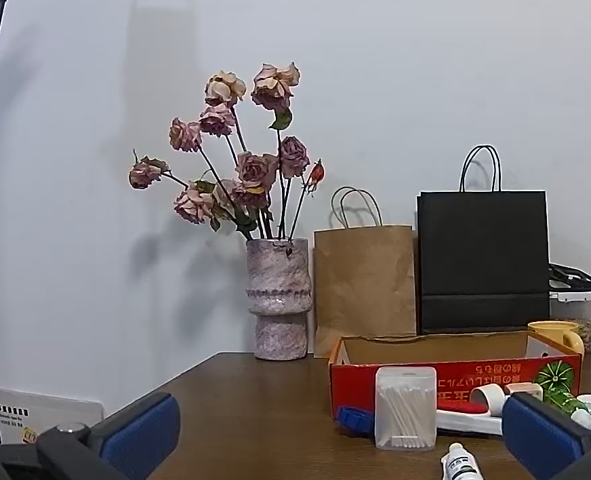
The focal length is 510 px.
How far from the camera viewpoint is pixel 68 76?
1.238 meters

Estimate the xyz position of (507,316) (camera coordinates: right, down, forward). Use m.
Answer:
(0.400, 0.142, 0.895)

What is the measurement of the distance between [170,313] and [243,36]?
67.3 cm

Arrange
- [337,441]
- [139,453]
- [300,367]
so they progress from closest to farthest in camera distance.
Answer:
1. [139,453]
2. [337,441]
3. [300,367]

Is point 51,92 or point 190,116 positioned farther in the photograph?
point 51,92

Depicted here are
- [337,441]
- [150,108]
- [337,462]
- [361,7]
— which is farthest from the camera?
[150,108]

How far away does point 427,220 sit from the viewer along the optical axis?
0.945m

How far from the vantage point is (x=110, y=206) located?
119.3 centimetres

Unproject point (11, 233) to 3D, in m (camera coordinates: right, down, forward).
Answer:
(-0.793, -0.029, 1.256)

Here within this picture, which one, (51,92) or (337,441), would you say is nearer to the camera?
(337,441)

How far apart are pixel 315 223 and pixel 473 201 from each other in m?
0.339

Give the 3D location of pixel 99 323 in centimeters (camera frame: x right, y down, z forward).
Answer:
(-49.4, 20.2, 119.1)

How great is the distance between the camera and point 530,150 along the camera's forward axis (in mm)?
1004

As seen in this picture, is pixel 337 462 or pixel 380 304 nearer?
pixel 337 462

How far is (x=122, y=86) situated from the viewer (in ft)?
3.939

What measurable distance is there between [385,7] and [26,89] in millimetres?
1003

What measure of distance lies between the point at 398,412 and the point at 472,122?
2.453ft

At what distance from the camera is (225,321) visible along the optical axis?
1.128 metres

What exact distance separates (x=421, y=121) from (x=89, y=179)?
813 millimetres

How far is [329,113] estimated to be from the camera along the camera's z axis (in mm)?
1093

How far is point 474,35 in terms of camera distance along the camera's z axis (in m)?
1.034

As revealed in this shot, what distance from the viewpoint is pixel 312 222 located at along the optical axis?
1090 mm

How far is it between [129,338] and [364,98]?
2.574 feet
